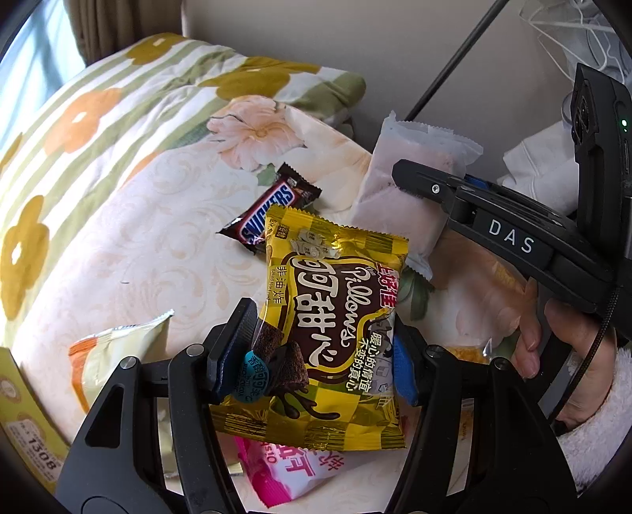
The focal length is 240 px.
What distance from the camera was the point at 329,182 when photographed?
211 millimetres

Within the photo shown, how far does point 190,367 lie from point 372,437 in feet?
0.25

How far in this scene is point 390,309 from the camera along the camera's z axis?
99mm

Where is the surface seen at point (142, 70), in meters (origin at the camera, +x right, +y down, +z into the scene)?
(-0.535, -0.529, 0.459)

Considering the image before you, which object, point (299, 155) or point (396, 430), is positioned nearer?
point (396, 430)

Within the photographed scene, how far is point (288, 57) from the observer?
2.064ft

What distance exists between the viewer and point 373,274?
4.26 inches

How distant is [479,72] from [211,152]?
1.942 feet

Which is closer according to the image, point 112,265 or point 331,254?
point 331,254

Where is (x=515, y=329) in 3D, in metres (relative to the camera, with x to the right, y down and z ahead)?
(0.225, 0.099, 0.191)

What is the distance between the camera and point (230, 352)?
0.253ft

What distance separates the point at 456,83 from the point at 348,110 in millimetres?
291

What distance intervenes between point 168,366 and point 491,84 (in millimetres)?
685

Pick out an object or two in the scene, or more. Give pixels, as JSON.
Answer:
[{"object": "pale orange-cornered bag", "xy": [118, 352]}, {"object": "yellow box", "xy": [23, 419]}, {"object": "pink snack pack", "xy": [292, 466]}]

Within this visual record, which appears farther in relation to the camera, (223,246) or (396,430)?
(223,246)

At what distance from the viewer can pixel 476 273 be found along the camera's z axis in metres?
0.20

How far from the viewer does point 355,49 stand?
1.650 ft

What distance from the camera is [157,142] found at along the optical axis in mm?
348
